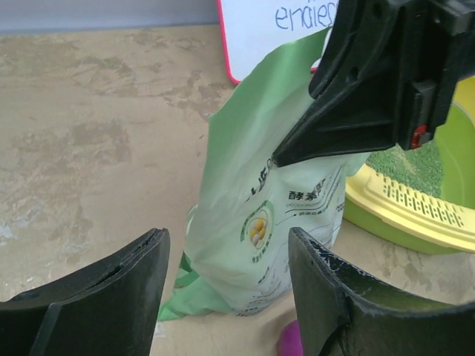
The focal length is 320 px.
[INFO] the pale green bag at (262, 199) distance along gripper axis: 6.3 centimeters
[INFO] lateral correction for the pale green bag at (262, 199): Right
